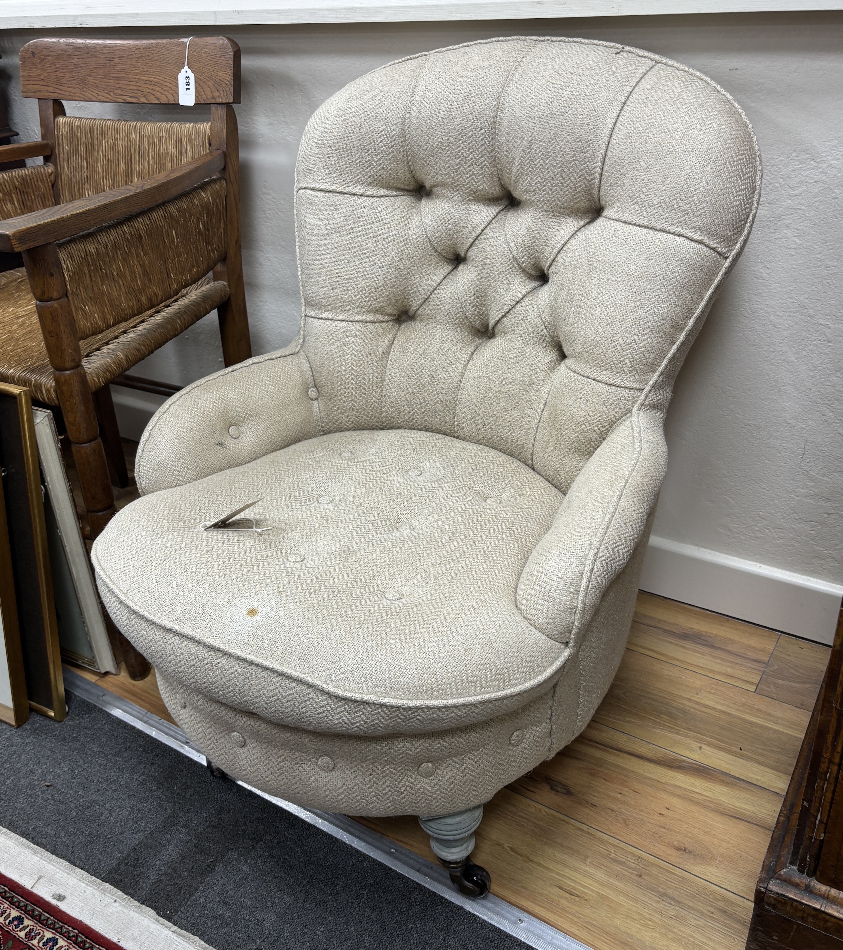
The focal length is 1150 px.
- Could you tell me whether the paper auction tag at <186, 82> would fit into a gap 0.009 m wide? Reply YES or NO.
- NO.
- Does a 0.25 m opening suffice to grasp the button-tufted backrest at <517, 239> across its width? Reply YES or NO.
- NO.
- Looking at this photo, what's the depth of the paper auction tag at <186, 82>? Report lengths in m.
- ~1.53 m.
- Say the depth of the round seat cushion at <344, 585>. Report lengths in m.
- ~1.14 m.
